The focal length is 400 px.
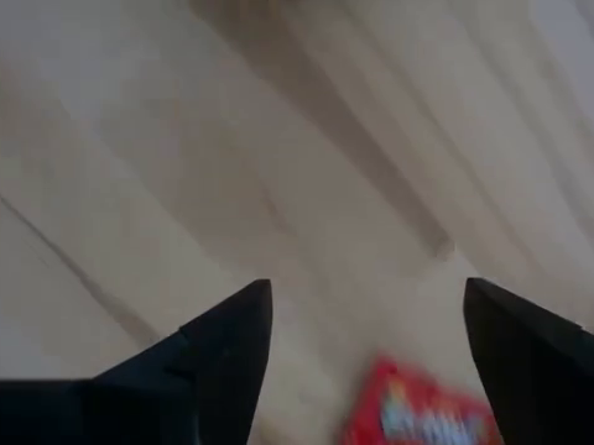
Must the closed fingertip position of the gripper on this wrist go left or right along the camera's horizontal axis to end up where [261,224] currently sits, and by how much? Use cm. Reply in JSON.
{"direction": "left", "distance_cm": 3.3}

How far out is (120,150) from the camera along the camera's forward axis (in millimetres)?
178

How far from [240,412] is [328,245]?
0.380ft

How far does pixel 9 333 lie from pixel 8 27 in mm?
130

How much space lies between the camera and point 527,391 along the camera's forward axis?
0.236ft

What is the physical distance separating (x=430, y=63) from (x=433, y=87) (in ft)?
0.034

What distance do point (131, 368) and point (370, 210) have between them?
14.2 centimetres

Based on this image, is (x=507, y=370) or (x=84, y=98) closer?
(x=507, y=370)

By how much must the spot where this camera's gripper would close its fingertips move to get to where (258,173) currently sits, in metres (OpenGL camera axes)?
(-0.035, 0.041, -0.074)

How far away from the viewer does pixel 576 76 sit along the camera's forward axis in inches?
7.17

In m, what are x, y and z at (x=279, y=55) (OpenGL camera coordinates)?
(-0.008, 0.072, -0.175)

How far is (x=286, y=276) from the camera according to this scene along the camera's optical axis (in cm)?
19.1

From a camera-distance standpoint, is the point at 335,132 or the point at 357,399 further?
the point at 357,399

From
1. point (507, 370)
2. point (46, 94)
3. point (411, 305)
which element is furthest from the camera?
point (411, 305)

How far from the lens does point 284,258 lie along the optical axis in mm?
189

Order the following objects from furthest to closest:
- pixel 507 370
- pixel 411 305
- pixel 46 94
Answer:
1. pixel 411 305
2. pixel 46 94
3. pixel 507 370

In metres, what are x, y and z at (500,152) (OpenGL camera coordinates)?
(0.097, 0.033, -0.186)

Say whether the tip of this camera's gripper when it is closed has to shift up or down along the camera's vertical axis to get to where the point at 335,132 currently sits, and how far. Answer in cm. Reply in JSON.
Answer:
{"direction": "up", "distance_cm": 6.0}

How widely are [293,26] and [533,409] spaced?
16.3cm

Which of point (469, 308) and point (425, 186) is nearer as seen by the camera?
point (469, 308)

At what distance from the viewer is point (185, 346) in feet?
0.227

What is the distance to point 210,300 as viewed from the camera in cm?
19.1

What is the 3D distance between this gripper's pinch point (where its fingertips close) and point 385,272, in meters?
0.089

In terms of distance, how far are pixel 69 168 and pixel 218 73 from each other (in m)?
0.076

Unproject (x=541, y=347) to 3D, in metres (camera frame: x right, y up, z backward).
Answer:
(0.043, -0.022, -0.067)

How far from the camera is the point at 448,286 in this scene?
0.642 ft

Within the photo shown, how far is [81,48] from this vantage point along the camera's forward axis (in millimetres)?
171
